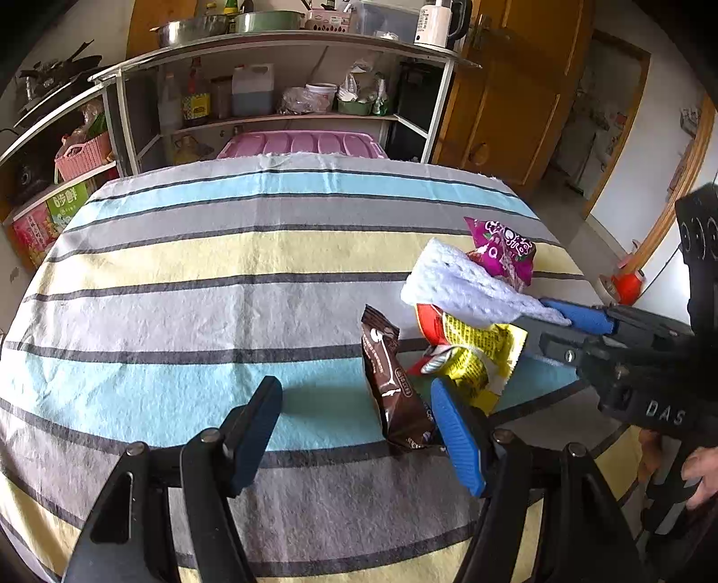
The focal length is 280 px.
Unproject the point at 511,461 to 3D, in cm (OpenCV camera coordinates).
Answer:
(4.4, 4.3, 6.0)

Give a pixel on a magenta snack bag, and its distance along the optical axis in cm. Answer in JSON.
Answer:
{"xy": [503, 251], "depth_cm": 15.5}

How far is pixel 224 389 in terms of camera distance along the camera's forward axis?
0.383 ft

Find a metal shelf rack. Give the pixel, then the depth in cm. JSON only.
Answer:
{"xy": [278, 81], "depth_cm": 80.8}

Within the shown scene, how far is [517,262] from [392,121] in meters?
1.177

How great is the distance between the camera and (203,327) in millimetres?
135

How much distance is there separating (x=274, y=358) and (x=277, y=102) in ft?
3.616

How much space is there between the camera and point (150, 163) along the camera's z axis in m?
0.685

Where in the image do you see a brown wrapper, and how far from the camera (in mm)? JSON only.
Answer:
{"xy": [391, 381], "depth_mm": 118}

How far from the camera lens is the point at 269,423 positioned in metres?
0.097

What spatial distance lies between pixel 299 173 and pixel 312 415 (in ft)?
0.756

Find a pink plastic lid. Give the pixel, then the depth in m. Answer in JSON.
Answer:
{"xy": [301, 144], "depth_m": 0.780}

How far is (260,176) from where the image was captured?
0.242 meters

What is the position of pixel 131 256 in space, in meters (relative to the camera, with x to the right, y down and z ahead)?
(-0.172, -0.040, 0.159)

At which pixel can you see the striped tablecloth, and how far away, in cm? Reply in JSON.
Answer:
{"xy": [180, 269], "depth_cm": 15.8}

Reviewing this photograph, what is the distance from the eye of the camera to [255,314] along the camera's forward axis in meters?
0.145

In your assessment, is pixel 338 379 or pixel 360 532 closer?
pixel 360 532

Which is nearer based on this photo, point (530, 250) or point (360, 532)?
point (360, 532)

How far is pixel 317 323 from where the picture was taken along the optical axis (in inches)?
5.80

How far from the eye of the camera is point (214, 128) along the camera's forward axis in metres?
0.808

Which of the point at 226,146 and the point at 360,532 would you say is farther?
the point at 226,146

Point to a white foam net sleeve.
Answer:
[458,287]
